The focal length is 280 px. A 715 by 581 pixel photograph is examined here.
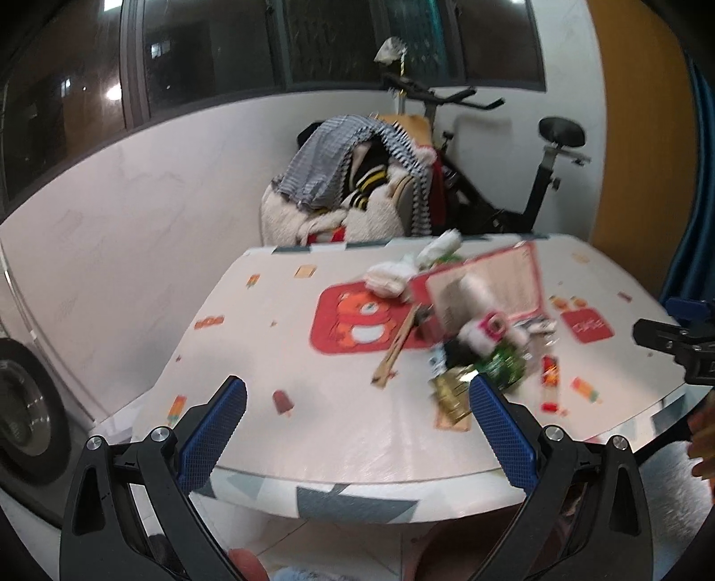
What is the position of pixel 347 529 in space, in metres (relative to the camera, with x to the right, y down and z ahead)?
(-0.021, 0.596, 0.518)

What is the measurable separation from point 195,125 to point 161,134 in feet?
0.456

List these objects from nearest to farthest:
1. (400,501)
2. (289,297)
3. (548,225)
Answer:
(400,501)
(289,297)
(548,225)

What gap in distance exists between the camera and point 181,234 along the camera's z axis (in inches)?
34.88

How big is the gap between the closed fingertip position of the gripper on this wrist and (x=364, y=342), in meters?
0.259

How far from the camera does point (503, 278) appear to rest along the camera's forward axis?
285 mm

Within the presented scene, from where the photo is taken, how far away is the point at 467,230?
1.204 m

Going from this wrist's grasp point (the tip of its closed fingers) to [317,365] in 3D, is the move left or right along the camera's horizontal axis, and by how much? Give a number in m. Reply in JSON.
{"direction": "left", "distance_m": 0.052}

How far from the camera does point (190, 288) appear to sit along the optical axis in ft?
3.242

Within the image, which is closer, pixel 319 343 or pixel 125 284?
pixel 319 343

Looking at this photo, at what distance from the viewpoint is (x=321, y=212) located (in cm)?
95.6

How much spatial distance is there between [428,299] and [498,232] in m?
0.789

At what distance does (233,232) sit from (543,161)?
4.220 feet

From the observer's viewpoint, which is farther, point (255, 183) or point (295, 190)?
point (255, 183)

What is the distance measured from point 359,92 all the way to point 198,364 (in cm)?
148.9

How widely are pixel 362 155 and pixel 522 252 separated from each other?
0.722 meters

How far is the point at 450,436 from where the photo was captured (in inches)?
9.91

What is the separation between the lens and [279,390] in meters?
0.331

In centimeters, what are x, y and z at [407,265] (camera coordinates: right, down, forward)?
(8.9, -5.5, 46.1)

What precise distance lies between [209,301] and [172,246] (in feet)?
1.890

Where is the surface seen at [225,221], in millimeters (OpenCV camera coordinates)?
(-530, -308, 998)

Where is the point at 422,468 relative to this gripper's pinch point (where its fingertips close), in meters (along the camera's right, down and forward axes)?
(0.066, 0.134, 0.098)

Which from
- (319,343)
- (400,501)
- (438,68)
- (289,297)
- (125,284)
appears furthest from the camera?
(438,68)

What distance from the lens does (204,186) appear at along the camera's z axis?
881 millimetres

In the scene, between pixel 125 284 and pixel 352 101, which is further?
pixel 352 101

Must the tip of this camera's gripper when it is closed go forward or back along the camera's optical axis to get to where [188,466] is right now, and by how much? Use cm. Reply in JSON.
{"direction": "back", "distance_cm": 6.9}

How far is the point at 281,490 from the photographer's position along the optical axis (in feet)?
0.734
